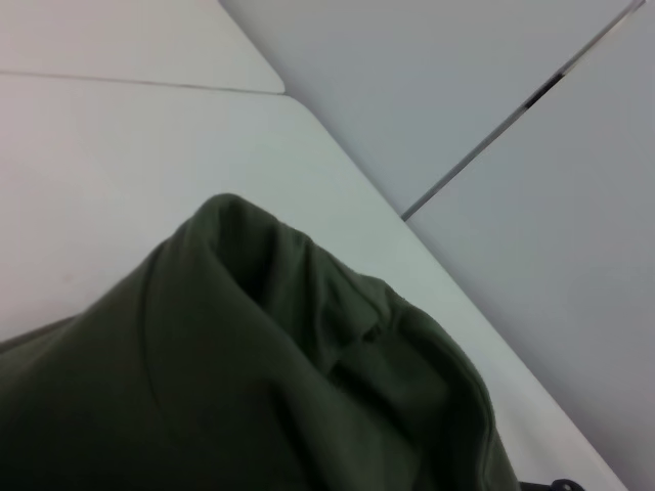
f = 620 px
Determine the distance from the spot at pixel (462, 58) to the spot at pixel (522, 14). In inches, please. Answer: 2.5
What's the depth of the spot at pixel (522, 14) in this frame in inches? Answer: 21.9
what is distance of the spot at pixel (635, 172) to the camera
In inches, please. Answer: 21.2
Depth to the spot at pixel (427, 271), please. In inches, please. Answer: 23.4
